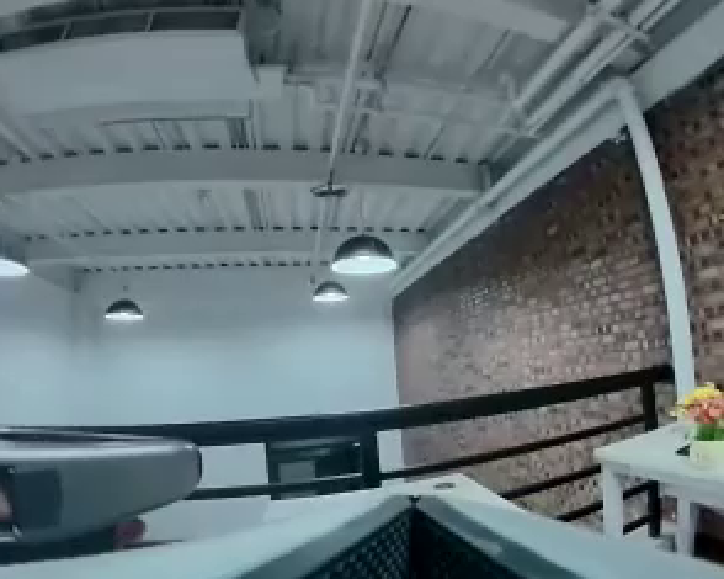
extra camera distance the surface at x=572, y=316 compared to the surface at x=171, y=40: 0.76 m
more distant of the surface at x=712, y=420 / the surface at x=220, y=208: the surface at x=220, y=208
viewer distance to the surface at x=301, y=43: 1.99 m
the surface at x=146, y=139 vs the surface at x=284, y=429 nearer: the surface at x=284, y=429
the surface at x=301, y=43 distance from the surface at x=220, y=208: 2.48 m
